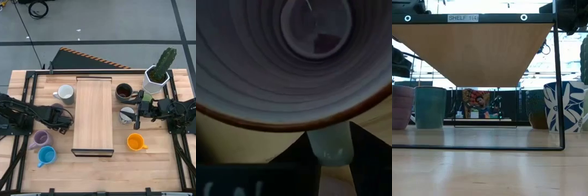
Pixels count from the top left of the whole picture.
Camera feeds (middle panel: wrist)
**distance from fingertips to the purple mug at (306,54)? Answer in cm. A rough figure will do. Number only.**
6

